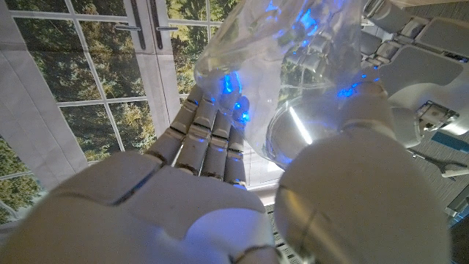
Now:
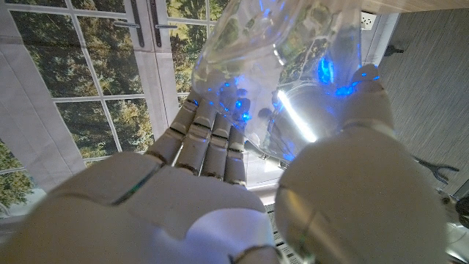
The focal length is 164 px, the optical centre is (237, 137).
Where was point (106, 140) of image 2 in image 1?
[110, 143]
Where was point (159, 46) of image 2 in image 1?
[160, 48]
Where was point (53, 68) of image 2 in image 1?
[56, 73]
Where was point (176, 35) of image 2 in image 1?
[177, 37]
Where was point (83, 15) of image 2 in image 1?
[84, 20]
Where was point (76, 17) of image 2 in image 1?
[78, 22]
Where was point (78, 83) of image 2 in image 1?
[81, 87]
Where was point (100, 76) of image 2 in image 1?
[103, 80]
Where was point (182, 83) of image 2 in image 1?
[183, 84]
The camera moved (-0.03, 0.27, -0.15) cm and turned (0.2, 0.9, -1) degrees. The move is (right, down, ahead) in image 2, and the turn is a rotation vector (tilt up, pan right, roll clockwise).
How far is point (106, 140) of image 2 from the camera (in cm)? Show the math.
Match in image 1: (110, 143)
Lens distortion: small
Without the rotation = (110, 143) rotated by (-0.2, -0.9, 1) degrees = (106, 141)
Shift in y = 141 - 140 = 1 px, too small to triangulate
Depth by eye ≈ 54.9 cm
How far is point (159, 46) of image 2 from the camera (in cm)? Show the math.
Match in image 1: (160, 48)
Lens distortion: small, but non-square pixels can throw off triangulation
Depth by eye ≈ 47.7 cm
